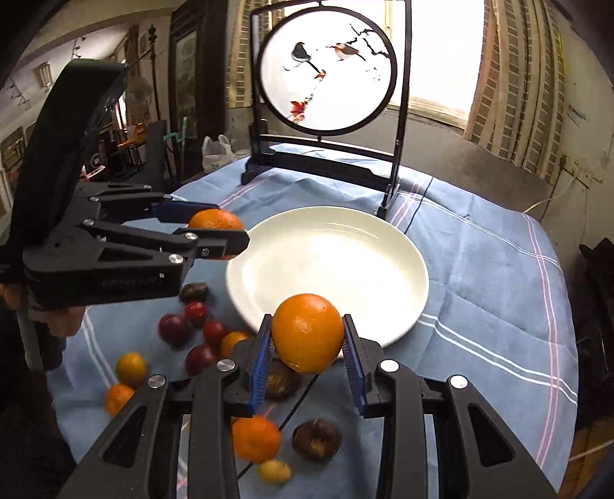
Relative to the camera, is the point at x=210, y=299 farther off than the point at x=413, y=138? Yes or no? Answer: No
Relative to the camera, is the point at x=260, y=127 farther off than the point at x=333, y=245? Yes or no? Answer: Yes
Relative to the camera, is the point at x=371, y=128 farther off than the point at x=228, y=337? Yes or no? Answer: Yes
What's the depth to the point at x=334, y=204 (inches)? Round it. Answer: About 18 inches
what is distance between the point at x=260, y=127 and the point at x=413, y=138
I need it in inches. Round it. Answer: About 30 inches
Measure how far the point at x=210, y=299 and the point at x=228, y=337 are from each other. I need it in inches. Round it. Answer: About 3 inches
